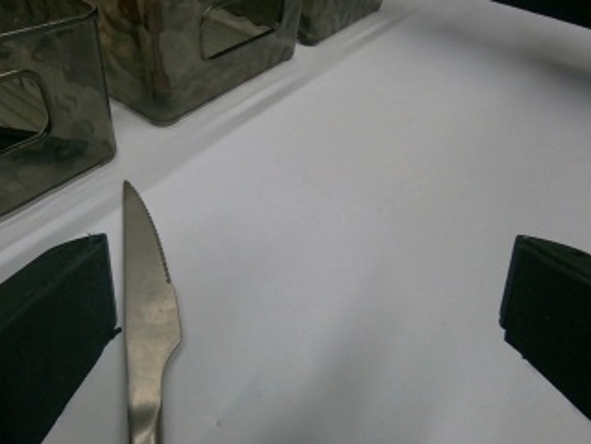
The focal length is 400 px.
Need the farther of pixel x=362, y=337 and pixel x=204, y=145 from the camera.
Answer: Pixel x=204, y=145 is more distant.
How far back from the lens is pixel x=300, y=387?
Answer: It's roughly 0.151 m from the lens.
distance from camera to pixel x=514, y=232?
Answer: The camera is 0.231 m from pixel x=514, y=232.
Distance of pixel x=181, y=106 from camera < 0.12 m?
Answer: No.
How far does pixel x=120, y=82 lie from the point of view of this shot?
Answer: It's 0.237 m away.
What's the depth to pixel x=482, y=50?
Answer: Around 0.399 m.
How much is the distance from pixel x=204, y=145 to pixel x=362, y=337?
Answer: About 0.143 m, straight-line.
In three-dimensional space, how far apart are pixel x=181, y=106 and pixel x=482, y=50?
Answer: I'd say 0.311 m.
